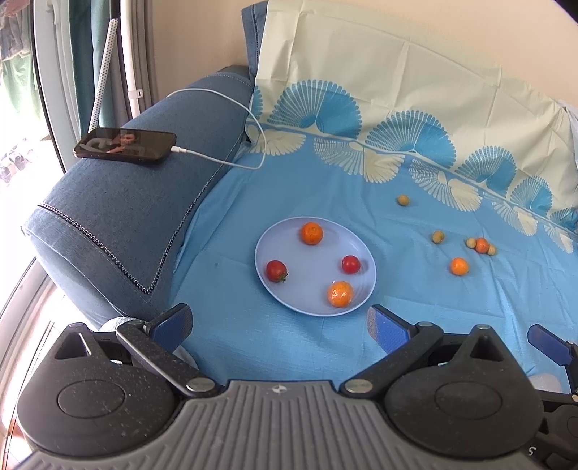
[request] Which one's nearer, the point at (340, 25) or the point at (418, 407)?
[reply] The point at (418, 407).
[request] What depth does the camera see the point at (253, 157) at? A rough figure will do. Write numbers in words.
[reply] Sixty-four centimetres.
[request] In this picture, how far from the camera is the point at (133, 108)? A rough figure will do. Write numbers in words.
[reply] Sixty-nine centimetres.
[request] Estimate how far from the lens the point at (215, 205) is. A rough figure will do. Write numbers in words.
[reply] Fifty centimetres.
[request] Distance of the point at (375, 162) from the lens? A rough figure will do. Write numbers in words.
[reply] Sixty-seven centimetres.
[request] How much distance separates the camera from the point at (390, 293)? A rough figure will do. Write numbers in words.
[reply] Forty-one centimetres.
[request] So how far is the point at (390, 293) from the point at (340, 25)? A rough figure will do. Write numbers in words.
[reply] Sixty-six centimetres.
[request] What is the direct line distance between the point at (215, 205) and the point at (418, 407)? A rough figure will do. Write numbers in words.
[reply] Forty-nine centimetres.
